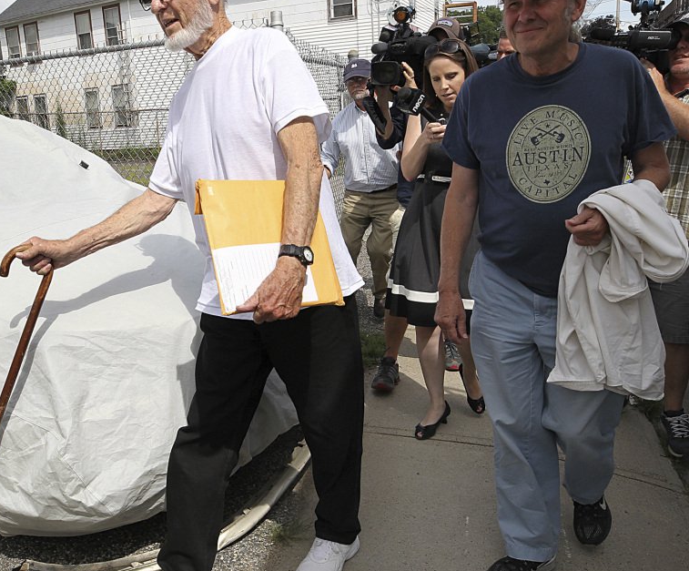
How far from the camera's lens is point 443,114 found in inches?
127

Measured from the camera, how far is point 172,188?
2326mm

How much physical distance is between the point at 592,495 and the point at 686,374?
47.7 inches

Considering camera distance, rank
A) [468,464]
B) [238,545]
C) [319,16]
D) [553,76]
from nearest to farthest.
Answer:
[553,76] → [238,545] → [468,464] → [319,16]

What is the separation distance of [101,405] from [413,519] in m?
1.31

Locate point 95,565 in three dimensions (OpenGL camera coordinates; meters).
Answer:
(-0.85, -0.95, -2.28)

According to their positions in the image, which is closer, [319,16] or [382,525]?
[382,525]

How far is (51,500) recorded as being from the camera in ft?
7.02

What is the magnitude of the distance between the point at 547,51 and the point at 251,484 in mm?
2051

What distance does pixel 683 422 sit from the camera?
10.7 feet

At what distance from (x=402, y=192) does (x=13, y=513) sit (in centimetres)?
312

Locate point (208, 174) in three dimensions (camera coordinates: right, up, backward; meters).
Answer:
(-0.41, 0.34, -2.08)

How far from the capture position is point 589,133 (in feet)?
6.49

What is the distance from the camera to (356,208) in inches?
203

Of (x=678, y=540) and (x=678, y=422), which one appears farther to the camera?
(x=678, y=422)

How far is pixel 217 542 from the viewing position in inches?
87.0

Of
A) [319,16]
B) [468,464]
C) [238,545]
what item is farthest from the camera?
[319,16]

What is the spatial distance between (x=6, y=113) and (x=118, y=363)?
7.40 metres

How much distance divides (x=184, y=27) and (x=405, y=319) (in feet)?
7.03

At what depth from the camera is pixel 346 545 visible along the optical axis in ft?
7.88

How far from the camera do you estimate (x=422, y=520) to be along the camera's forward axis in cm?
272

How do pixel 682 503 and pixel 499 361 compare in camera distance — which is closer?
pixel 499 361

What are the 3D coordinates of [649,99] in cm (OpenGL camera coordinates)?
(86, 52, -199)
